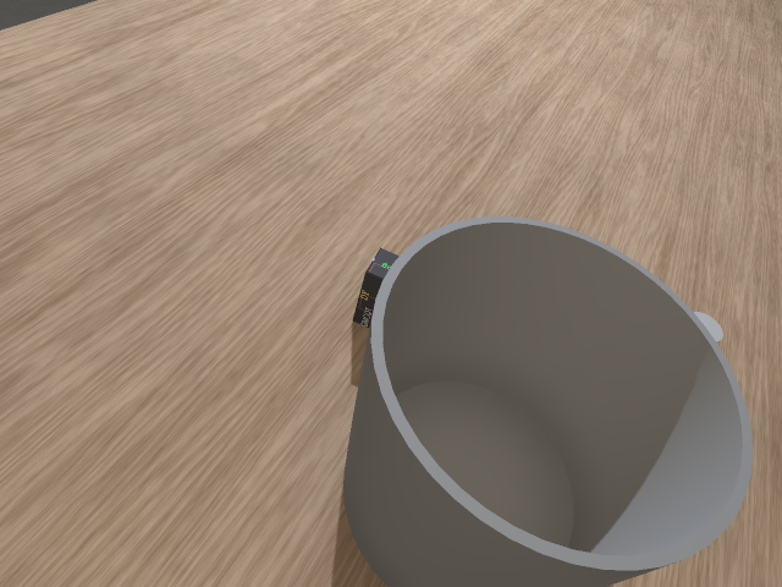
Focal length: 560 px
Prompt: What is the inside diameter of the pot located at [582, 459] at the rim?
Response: 13.7 cm

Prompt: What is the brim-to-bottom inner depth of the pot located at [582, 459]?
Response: 11.9 cm

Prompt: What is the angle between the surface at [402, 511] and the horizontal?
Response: 86 degrees

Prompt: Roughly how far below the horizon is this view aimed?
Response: 48 degrees

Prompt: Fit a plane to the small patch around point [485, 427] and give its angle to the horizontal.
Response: 0 degrees

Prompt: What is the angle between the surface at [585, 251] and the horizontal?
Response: 87 degrees

